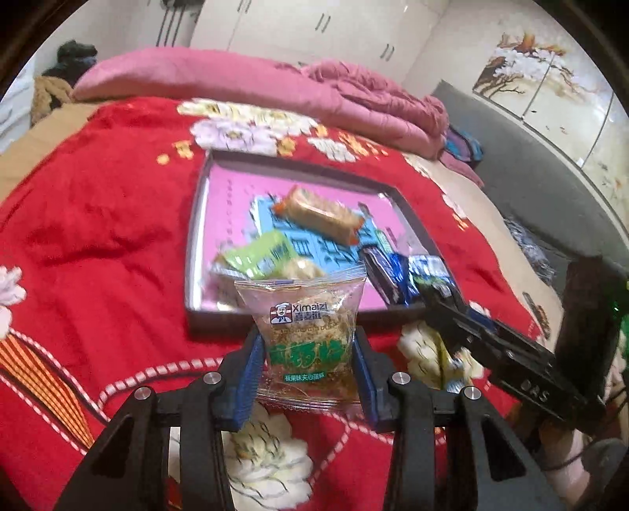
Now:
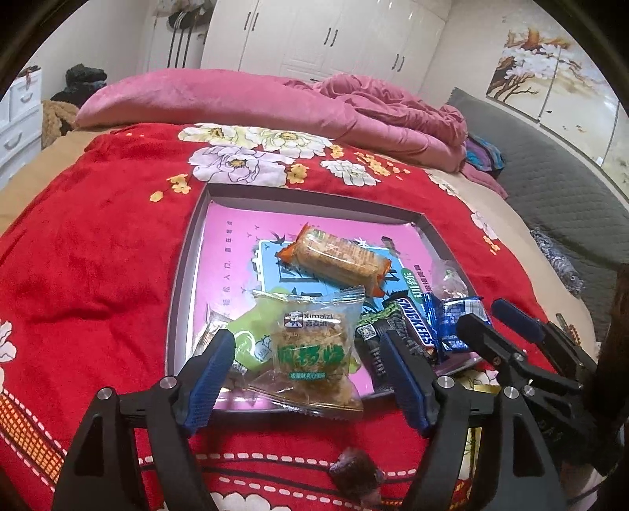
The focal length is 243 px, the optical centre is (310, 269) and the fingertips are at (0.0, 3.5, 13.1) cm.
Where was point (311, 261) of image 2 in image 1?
[299, 214]
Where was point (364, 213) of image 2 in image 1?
[344, 182]
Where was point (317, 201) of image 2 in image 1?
[305, 169]
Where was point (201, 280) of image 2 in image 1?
[207, 224]
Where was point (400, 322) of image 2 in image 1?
[370, 263]
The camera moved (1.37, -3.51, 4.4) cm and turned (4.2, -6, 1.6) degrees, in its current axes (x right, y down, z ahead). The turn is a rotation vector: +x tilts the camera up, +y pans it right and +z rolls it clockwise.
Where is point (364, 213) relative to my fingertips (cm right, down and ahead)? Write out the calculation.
Same point in image 1: (344, 182)
Lens distortion: too large to triangulate
Estimated depth ≈ 31.3 cm
Right of the camera ≈ 7.2 cm
Down from the camera ≈ -7.5 cm
Offset = (right, down, depth) - fingertips = (7.2, -7.5, 31.3) - (0.0, 3.5, 13.1) = (7.2, -11.0, 18.2) cm
Is that point where the fingertips would close? no
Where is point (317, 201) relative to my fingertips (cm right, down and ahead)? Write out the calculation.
Same point in image 1: (305, 169)
Lens distortion: too large to triangulate
Estimated depth ≈ 28.9 cm
Right of the camera ≈ 1.0 cm
Down from the camera ≈ -8.4 cm
Offset = (right, down, depth) - fingertips = (1.0, -8.4, 28.9) - (0.0, 3.5, 13.1) = (1.0, -11.9, 15.8) cm
Is that point where the fingertips would close? no
